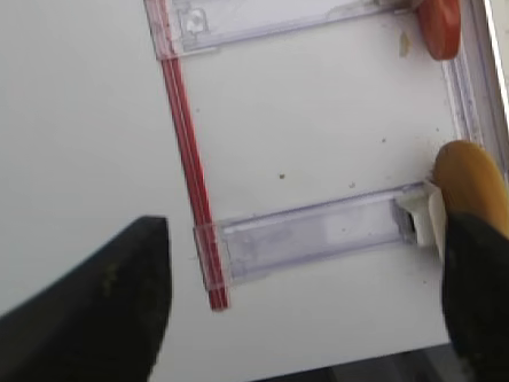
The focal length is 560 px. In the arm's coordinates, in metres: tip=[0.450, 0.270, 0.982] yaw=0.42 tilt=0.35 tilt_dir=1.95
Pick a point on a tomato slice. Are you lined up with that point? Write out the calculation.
Tomato slice: at (438, 13)
Going straight down, the gripper lands at: (297, 161)
Gap right in the picture ~ 0.070 m
Gap up in the picture ~ 0.079 m
Picture right, in the arm's axes = (cos(yaw), sin(yaw)) = (cos(0.42), sin(0.42)) = (0.913, 0.408)
Picture up, in the arm's axes = (-sin(yaw), cos(yaw)) = (-0.408, 0.913)
Move = gap right * picture right + gap up * picture up = 0.070 * (0.913, 0.408) + 0.079 * (-0.408, 0.913) = (0.032, 0.101) m
Goal = tip + move = (0.450, 0.270) + (0.032, 0.101) = (0.482, 0.371) m
Distance to move = sqrt(0.032**2 + 0.101**2) = 0.106 m
Lined up (within 0.02 m)? 0.106 >= 0.02, so no
